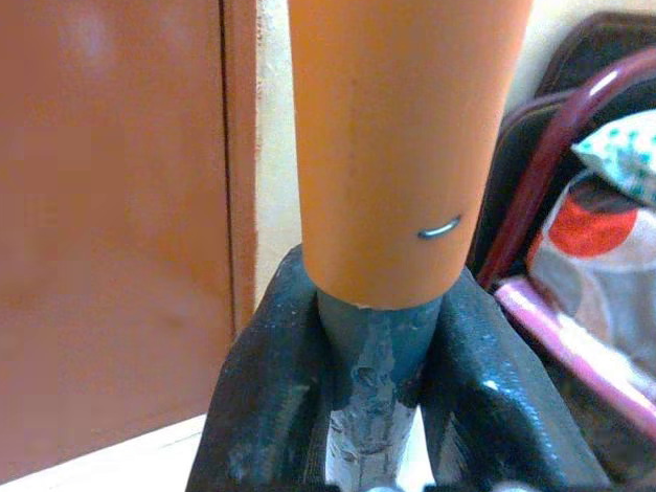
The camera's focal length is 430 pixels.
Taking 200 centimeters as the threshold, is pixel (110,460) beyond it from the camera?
No.

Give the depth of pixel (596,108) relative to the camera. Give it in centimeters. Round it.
65 centimeters.

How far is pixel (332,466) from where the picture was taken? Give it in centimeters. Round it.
9 centimeters.

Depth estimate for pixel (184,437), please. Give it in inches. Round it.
33 inches.

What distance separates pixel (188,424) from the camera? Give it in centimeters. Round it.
86 centimeters.

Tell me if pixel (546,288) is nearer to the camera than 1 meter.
Yes.

